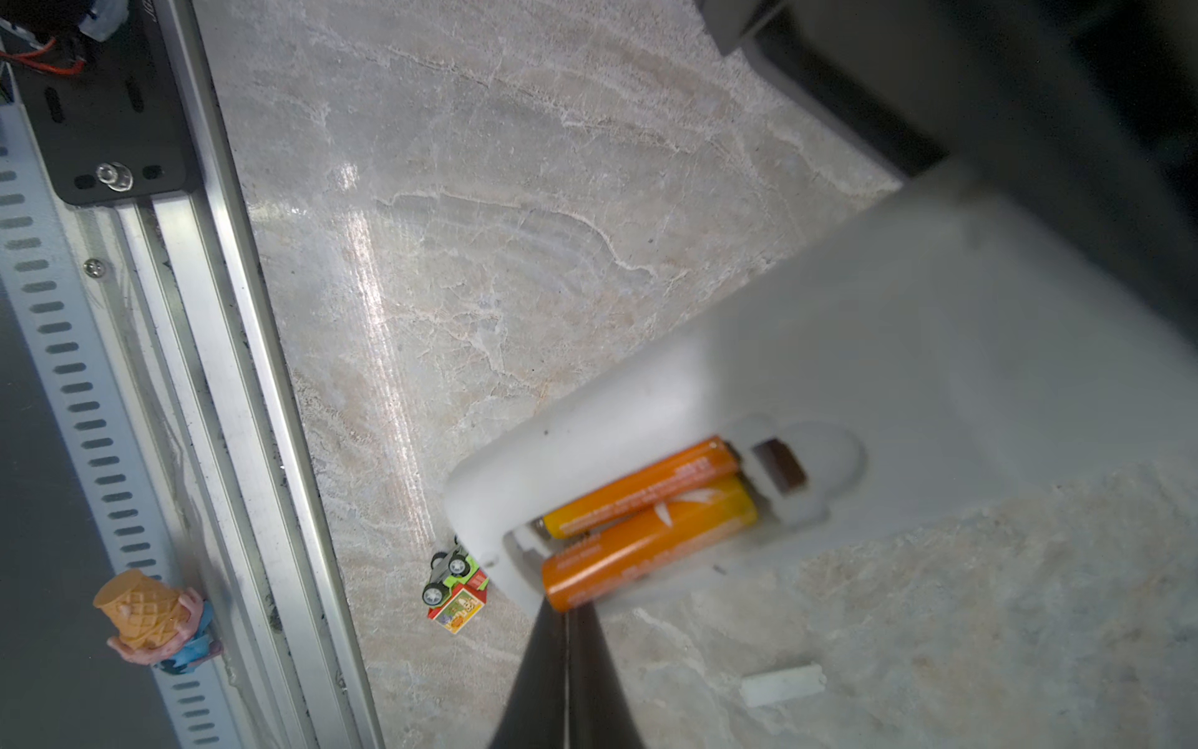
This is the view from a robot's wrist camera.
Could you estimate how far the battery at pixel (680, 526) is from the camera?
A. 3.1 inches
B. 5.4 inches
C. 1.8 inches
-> A
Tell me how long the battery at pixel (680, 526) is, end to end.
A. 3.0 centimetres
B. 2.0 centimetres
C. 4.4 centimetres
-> C
